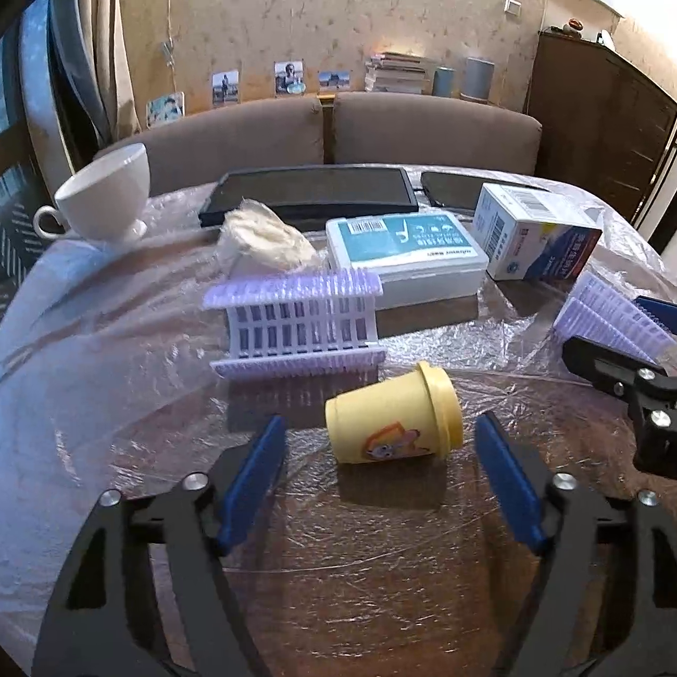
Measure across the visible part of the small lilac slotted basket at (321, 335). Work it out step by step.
Physical span ≈ 6.5 cm
Edge pixels: (229, 330), (374, 318)
Apparent span = √((374 - 229)² + (330 - 318)²) = 145 px
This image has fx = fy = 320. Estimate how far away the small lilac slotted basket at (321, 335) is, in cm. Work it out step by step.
Distance = focal length · physical span / apparent span = 320 · 6.5 / 145 = 14.3 cm
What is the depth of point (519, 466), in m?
0.080
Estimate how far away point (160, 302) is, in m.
0.158
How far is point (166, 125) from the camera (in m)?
0.773
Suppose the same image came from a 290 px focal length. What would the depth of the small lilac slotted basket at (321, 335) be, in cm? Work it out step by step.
Distance = focal length · physical span / apparent span = 290 · 6.5 / 145 = 13.0 cm
